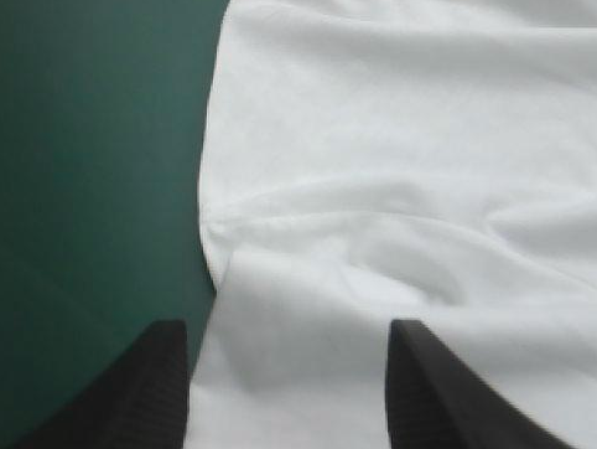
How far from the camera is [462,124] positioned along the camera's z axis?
0.267 meters

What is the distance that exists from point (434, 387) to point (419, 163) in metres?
0.177

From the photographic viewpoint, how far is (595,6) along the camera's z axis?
30.0cm

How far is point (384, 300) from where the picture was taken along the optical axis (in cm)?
23.5

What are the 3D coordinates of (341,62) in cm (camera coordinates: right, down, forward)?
(1.9, -7.2, 26.9)

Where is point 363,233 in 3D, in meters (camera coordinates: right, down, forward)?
(0.026, 0.004, 0.245)

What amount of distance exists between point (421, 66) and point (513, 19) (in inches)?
2.23

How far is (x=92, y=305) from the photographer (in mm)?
224

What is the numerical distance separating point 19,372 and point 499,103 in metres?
0.222

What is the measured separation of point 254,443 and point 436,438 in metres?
0.135

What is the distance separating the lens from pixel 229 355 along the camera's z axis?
0.222m

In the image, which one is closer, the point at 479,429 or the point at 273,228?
the point at 479,429

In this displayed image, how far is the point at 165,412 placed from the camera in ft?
0.332

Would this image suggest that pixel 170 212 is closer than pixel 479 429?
No

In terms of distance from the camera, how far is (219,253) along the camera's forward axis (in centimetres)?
23.3

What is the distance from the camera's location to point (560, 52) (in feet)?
0.944

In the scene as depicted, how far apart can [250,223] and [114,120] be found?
0.236 ft

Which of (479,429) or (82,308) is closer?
(479,429)

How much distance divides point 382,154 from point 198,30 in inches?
3.91

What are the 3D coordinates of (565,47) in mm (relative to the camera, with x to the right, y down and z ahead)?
(125, -83, 289)

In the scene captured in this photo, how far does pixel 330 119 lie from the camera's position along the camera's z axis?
0.846 ft
